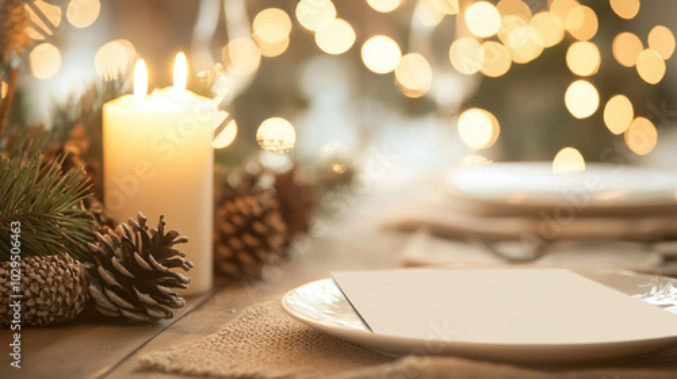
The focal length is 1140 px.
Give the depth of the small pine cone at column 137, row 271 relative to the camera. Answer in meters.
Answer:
0.686
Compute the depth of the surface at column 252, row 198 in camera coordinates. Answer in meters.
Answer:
0.898
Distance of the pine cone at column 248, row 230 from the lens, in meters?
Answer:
0.875
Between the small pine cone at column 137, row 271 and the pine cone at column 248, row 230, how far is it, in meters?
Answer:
0.197
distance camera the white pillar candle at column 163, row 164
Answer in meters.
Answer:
0.768
